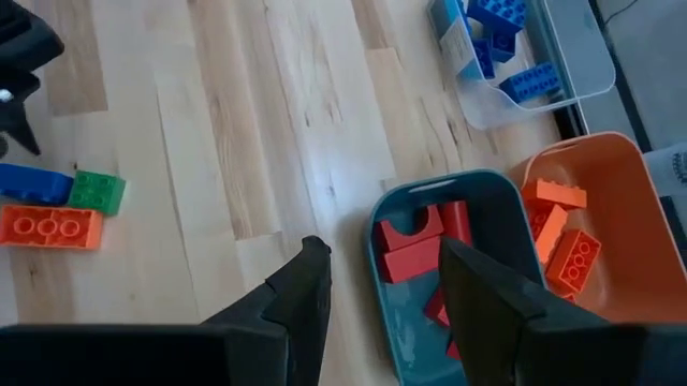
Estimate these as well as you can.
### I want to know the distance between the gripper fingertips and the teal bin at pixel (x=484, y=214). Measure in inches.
10.6 in from the fingertips.

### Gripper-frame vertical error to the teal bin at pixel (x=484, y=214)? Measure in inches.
It's 3.3 in down.

